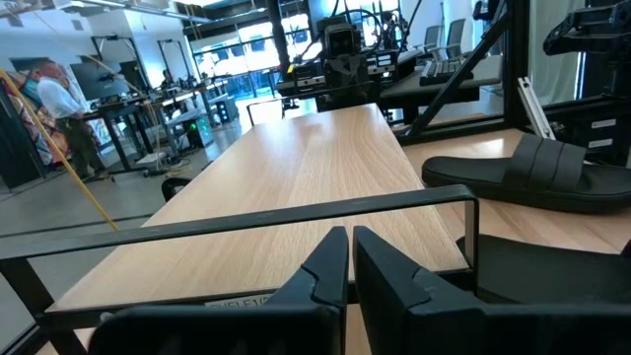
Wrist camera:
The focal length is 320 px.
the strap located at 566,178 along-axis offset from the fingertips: 25.1 centimetres
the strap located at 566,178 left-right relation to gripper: Right
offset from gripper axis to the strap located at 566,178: Right by 27.8 centimetres, down by 6.8 centimetres
